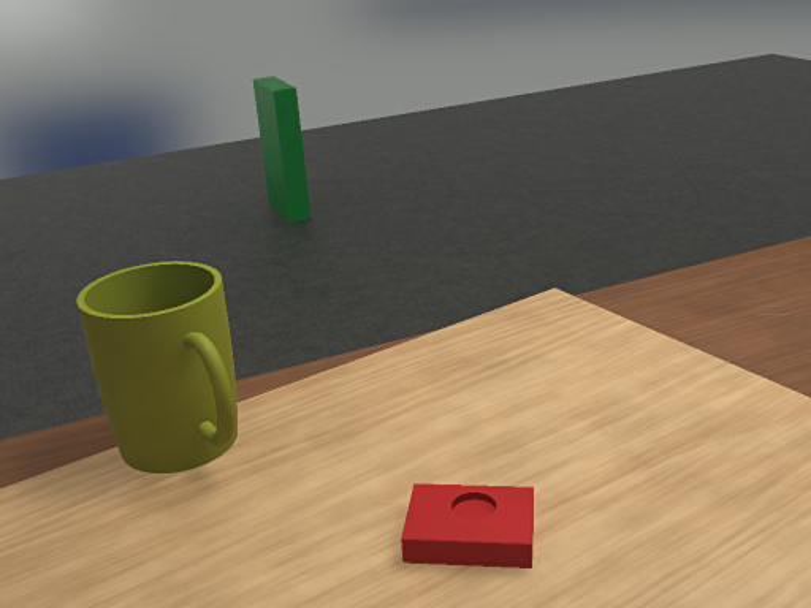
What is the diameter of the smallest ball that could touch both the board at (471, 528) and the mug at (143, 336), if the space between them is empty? 11 cm
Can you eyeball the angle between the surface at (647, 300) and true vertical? 90 deg
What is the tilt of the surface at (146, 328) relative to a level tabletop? 90 deg
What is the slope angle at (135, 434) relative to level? 85 deg
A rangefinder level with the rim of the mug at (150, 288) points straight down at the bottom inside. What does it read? 10 cm
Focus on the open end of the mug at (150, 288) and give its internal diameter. 8 cm
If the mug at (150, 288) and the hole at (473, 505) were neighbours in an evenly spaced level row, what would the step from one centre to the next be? 22 cm
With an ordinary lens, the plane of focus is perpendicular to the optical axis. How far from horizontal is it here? 66 deg
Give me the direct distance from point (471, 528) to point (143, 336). 21 cm
